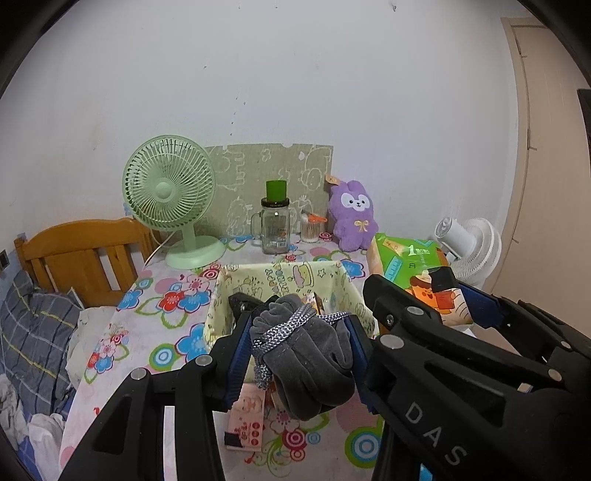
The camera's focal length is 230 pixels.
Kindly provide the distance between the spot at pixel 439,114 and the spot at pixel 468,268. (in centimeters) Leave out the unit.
58.8
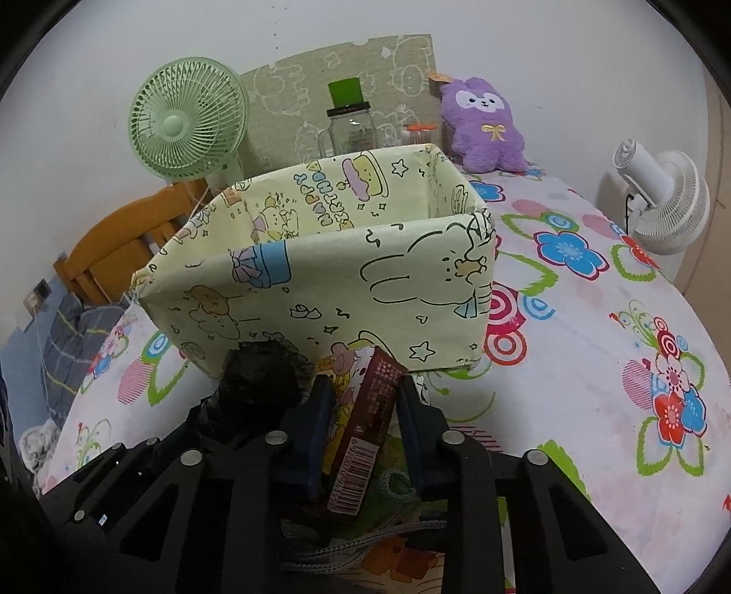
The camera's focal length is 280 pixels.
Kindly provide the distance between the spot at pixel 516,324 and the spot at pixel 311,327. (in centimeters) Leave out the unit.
13.8
